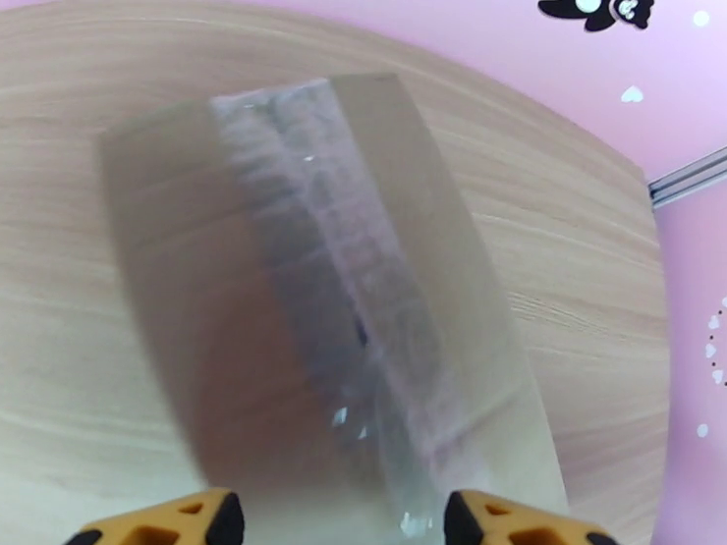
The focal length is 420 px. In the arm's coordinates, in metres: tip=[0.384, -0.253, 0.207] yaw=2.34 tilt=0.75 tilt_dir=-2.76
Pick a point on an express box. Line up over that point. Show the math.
Express box: at (334, 324)
Where the gripper would land: (314, 482)
Error right in the image ~ 0.006 m
Error up in the image ~ 0.050 m
Image right, in the arm's axes = (cos(yaw), sin(yaw)) = (cos(2.34), sin(2.34)) = (-0.696, 0.718)
Image up, in the arm's axes = (-sin(yaw), cos(yaw)) = (-0.718, -0.696)
Move = error right * image right + error up * image up = 0.006 * (-0.696, 0.718) + 0.050 * (-0.718, -0.696) = (-0.040, -0.030) m
New position = tip + move = (0.384, -0.253) + (-0.040, -0.030) = (0.344, -0.283) m
Distance to move = sqrt((-0.040)**2 + (-0.030)**2) = 0.050 m
Lined up already (within 0.02 m)? 0.050 >= 0.02, so no
